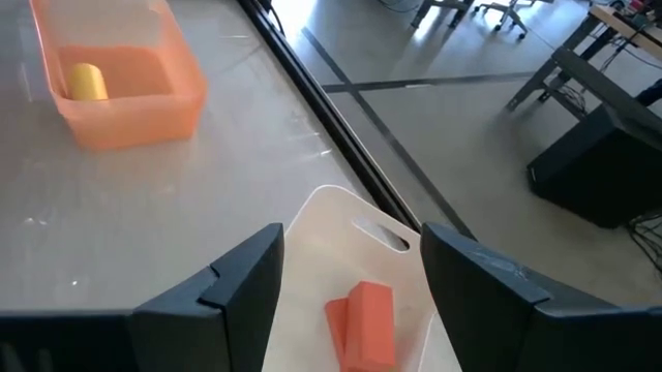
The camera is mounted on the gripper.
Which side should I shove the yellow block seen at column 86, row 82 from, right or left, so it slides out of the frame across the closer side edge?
right
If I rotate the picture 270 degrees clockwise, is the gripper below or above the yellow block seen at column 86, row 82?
above
